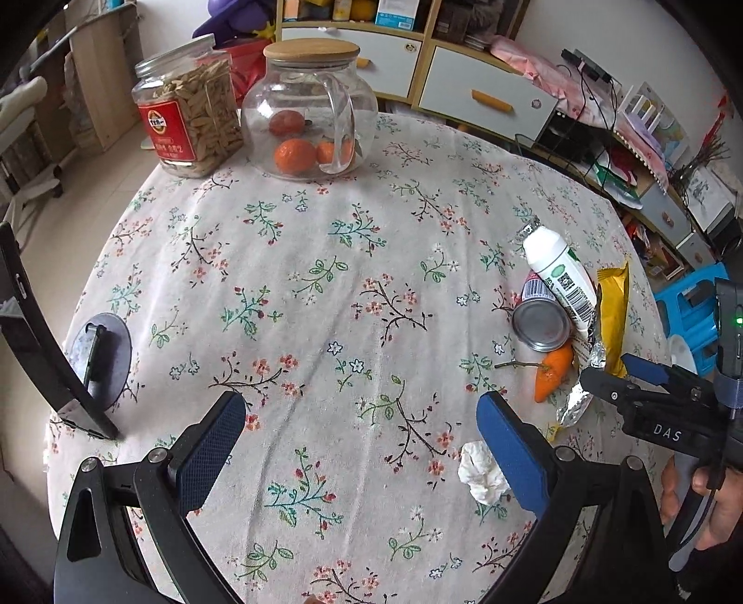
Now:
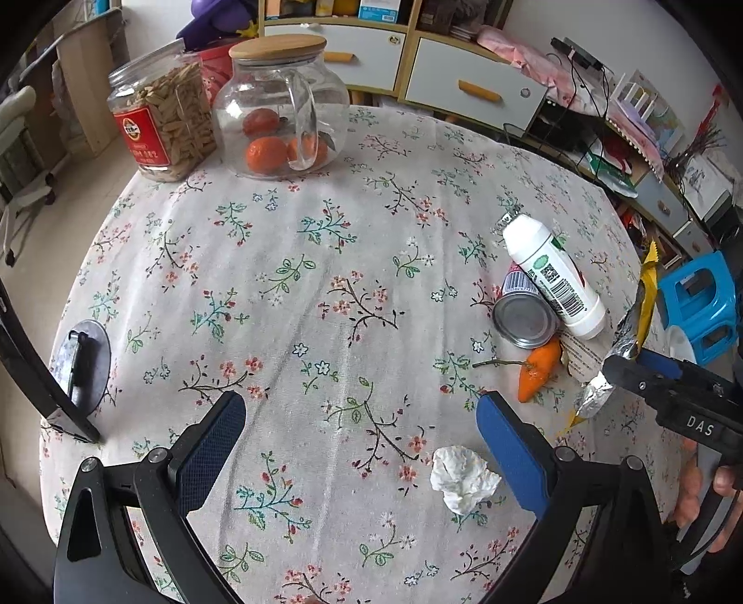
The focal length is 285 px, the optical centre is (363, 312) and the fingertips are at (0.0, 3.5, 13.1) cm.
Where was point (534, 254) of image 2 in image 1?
[552, 264]
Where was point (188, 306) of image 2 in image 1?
[218, 302]
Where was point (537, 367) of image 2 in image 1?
[553, 369]
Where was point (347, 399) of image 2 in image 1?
[380, 396]
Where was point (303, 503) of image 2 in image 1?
[336, 498]
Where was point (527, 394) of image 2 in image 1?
[543, 394]
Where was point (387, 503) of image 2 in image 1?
[416, 497]
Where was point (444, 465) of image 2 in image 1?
[471, 459]
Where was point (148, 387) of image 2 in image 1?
[175, 383]
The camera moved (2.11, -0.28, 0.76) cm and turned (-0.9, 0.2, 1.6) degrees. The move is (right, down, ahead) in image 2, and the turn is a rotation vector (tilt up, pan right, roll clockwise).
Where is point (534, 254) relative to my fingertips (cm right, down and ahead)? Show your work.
Match in image 1: (552, 264)
Lens distortion: too large to triangulate
Depth by eye ≈ 17.0 cm
Right of the camera ≈ 11.9 cm
Down from the camera ≈ -4.0 cm
Offset = (right, down, depth) - fingertips = (11.9, -4.0, 17.0) - (0.0, 3.5, 13.1) = (11.9, -7.5, 3.9) cm
Between the fingers? no
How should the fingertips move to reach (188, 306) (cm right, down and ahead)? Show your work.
Match in image 1: (218, 302)
Lens distortion: too large to triangulate
Depth by eye ≈ 17.6 cm
Right of the camera ≈ -12.5 cm
Down from the camera ≈ -0.5 cm
Offset = (right, down, depth) - fingertips = (-12.5, -0.5, 17.6) - (0.0, 3.5, 13.1) = (-12.5, -4.0, 4.5) cm
Between the fingers? no
